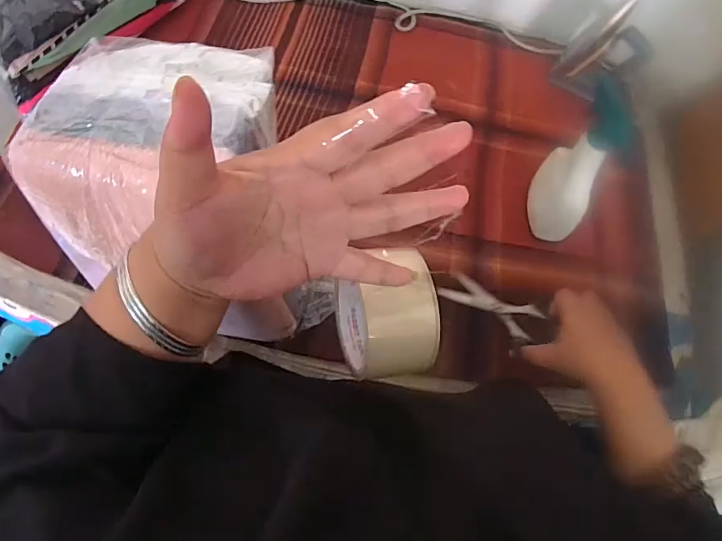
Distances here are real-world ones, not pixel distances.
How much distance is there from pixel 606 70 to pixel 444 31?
29.3 centimetres

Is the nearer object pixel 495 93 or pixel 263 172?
pixel 263 172

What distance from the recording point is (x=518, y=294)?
1.940ft

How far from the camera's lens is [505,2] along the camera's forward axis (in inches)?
29.65

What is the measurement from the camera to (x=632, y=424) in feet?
1.202

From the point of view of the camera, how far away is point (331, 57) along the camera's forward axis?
28.69 inches

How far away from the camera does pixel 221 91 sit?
12.60 inches

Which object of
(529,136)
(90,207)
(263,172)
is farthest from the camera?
(529,136)

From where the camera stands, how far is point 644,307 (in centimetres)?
59.7

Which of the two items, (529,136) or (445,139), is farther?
(529,136)

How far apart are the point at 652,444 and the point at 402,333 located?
24.4cm

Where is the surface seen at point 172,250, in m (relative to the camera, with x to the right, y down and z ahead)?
(-0.088, -0.008, 0.220)

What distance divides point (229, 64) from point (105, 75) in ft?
0.341

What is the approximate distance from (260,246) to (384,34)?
63.2 centimetres

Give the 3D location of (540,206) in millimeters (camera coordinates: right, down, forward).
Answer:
(227, -79, 601)

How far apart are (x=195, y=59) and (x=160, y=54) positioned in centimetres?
3.6

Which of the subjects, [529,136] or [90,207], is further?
[529,136]

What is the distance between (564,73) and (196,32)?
62.0cm

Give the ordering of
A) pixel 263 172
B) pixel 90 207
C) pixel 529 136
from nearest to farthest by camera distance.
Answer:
pixel 263 172 → pixel 90 207 → pixel 529 136

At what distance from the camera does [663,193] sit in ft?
2.250

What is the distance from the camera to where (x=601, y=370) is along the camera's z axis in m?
0.406

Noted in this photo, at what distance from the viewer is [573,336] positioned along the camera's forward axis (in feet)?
1.458

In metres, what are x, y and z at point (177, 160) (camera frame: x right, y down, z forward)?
(-0.074, -0.042, 0.186)
